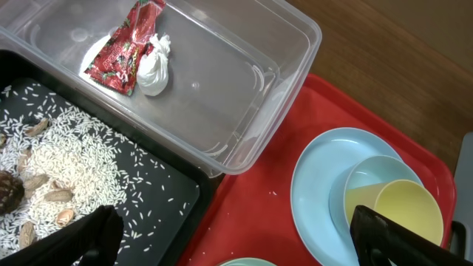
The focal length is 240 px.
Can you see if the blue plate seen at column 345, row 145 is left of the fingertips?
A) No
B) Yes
A

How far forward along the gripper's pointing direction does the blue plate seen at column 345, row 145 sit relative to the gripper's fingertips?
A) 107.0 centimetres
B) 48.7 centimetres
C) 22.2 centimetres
C

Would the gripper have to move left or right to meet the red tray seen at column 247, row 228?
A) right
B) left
A

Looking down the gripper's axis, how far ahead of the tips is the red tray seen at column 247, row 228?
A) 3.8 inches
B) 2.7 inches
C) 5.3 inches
C

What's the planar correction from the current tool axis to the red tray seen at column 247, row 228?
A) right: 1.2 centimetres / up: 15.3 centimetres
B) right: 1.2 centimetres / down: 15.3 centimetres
B

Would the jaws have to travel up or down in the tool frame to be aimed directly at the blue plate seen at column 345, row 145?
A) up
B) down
B

